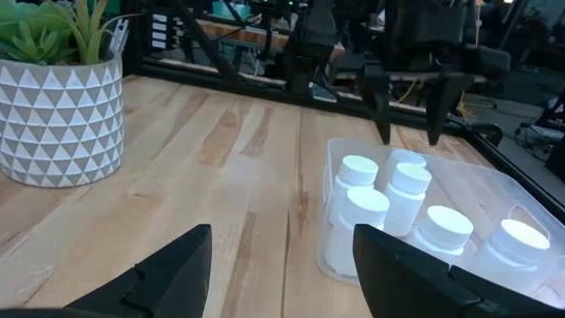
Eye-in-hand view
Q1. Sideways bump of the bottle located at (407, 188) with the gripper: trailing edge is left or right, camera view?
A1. Left

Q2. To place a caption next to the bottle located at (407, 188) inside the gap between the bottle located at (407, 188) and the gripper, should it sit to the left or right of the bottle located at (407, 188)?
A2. Left

